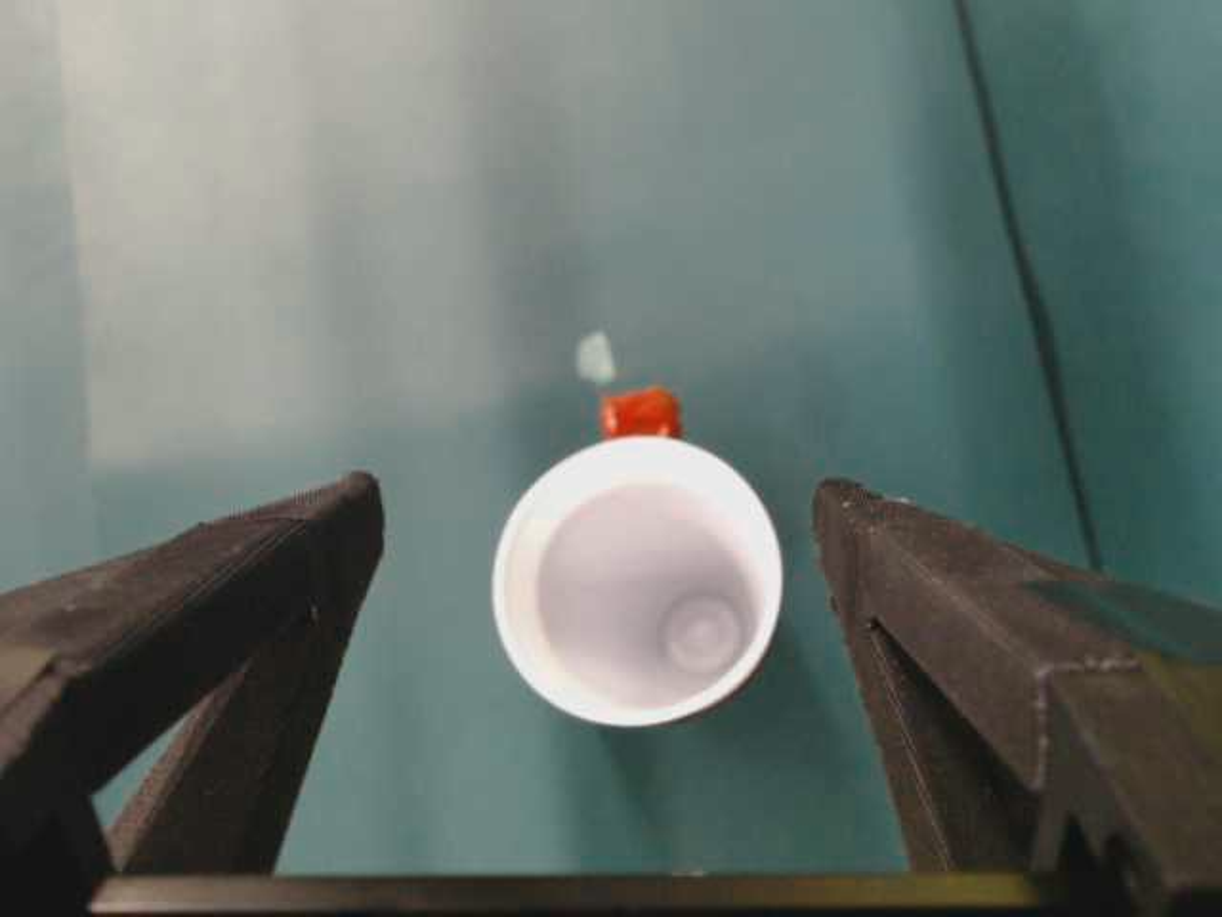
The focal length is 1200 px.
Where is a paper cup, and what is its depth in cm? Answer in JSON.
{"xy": [640, 579], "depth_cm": 37.6}
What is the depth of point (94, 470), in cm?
42.5
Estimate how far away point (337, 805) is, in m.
0.400
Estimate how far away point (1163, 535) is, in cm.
39.8
